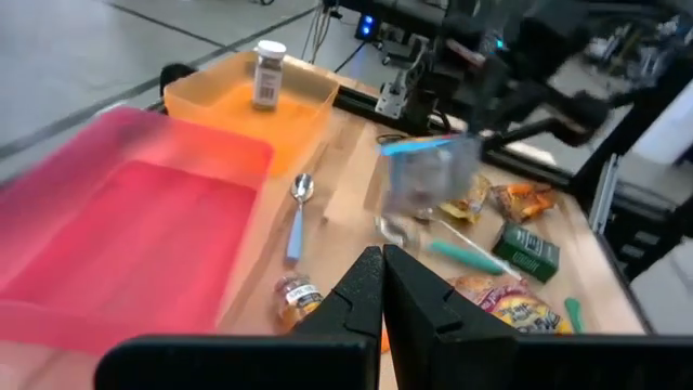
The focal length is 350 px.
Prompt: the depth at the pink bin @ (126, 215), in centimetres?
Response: 36.9 cm.

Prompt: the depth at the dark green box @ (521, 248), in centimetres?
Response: 47.2 cm.

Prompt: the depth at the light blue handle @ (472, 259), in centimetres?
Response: 45.7 cm.

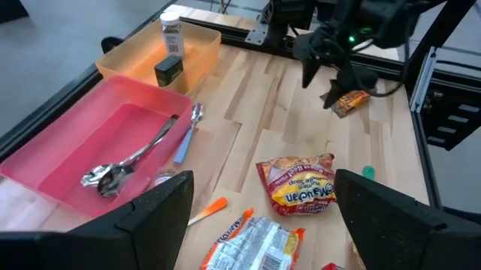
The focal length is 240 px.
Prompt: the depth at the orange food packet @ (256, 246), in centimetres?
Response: 32.5 cm.

